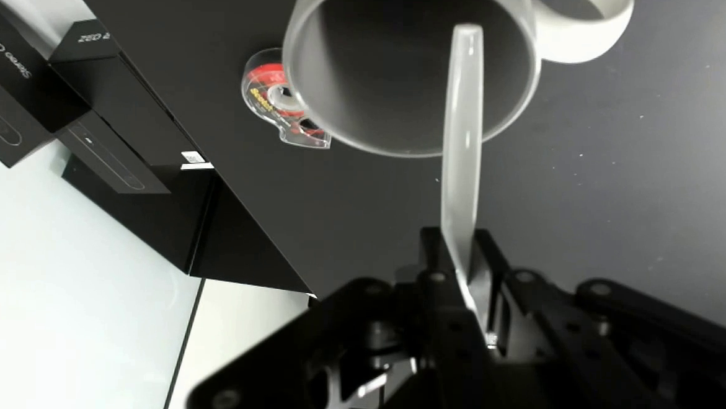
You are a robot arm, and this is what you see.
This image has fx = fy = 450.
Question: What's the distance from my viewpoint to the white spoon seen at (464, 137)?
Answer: Close to 15 cm.

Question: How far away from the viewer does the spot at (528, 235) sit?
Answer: 51 cm.

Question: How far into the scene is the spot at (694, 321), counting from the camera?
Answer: I'd say 11 cm.

